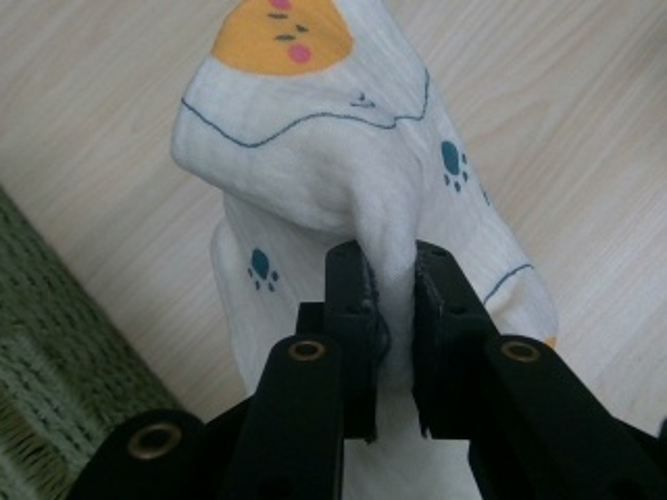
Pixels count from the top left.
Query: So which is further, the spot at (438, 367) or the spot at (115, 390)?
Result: the spot at (115, 390)
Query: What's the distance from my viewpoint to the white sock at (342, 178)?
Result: 82 mm
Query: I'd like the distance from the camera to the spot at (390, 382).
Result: 92 mm
